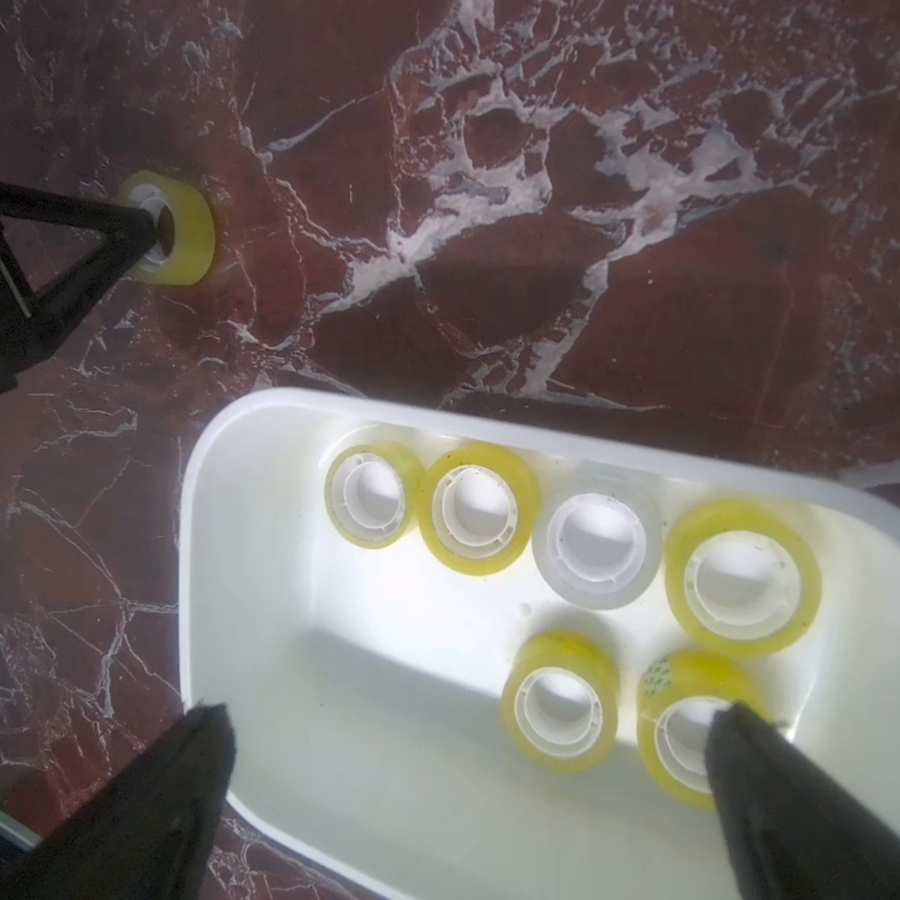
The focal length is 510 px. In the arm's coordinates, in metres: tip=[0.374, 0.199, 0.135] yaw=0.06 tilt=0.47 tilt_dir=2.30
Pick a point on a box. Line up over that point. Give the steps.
Box: pixel (202, 499)
Where the gripper would land: (550, 560)
Gap right in the image ~ -0.122 m
Gap up in the image ~ 0.022 m
Image right, in the arm's axes = (cos(yaw), sin(yaw)) = (cos(0.06), sin(0.06)) = (0.998, 0.060)
Image up, in the arm's axes = (-sin(yaw), cos(yaw)) = (-0.060, 0.998)
Move = gap right * image right + gap up * image up = -0.122 * (0.998, 0.060) + 0.022 * (-0.060, 0.998) = (-0.123, 0.015) m
New position = tip + move = (0.374, 0.199) + (-0.123, 0.015) = (0.251, 0.214) m
Distance to move = sqrt((-0.123)**2 + 0.015**2) = 0.124 m
Lined up before the move (within 0.02 m)? 0.124 >= 0.02, so no
